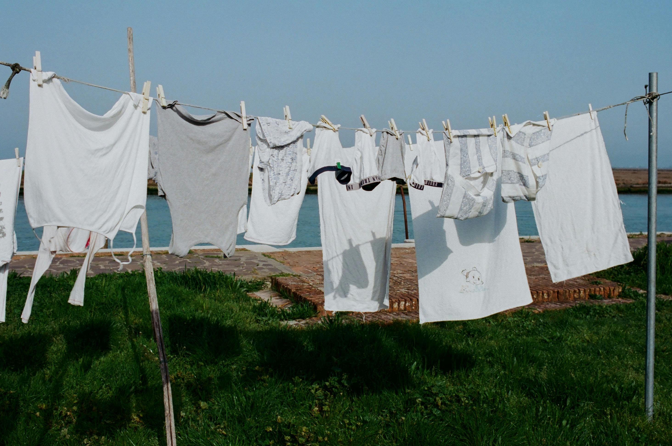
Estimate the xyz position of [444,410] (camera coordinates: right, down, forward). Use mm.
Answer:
(731, 1260, 3731)

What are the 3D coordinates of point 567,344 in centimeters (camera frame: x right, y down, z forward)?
(207, 109, 494)

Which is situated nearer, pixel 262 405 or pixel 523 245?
pixel 262 405

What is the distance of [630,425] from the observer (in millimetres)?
3454

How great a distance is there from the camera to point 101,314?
5.24m

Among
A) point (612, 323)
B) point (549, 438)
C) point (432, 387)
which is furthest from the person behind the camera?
point (612, 323)

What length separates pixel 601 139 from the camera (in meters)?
3.54

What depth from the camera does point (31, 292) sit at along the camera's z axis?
2.69 m

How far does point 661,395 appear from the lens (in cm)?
390

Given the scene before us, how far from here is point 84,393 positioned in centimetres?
398

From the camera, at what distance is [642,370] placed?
14.3 ft

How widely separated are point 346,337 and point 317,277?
329cm

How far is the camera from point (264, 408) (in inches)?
143

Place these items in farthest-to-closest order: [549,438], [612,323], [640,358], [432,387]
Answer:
[612,323] > [640,358] > [432,387] > [549,438]

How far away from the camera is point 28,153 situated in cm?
241

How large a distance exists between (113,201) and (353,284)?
77.8 inches

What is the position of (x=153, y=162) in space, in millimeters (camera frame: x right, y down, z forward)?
(-1152, -380, 3519)

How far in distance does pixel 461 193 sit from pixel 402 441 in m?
1.55

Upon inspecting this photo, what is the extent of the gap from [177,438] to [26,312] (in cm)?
121

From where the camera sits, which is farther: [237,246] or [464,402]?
[237,246]

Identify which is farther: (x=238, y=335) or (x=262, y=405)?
(x=238, y=335)

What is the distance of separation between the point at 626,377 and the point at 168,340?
3.65 meters

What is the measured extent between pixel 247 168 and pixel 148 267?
0.77m
